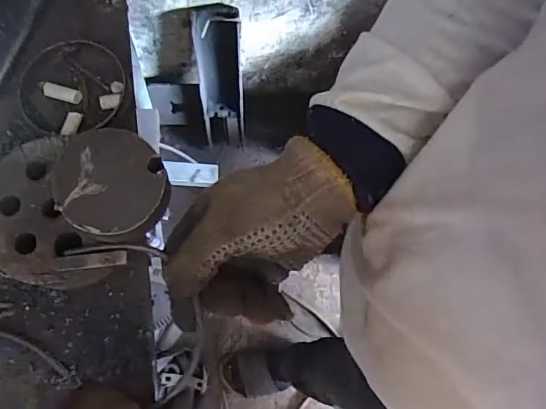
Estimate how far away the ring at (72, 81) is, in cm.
38.9
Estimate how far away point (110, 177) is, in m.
0.290
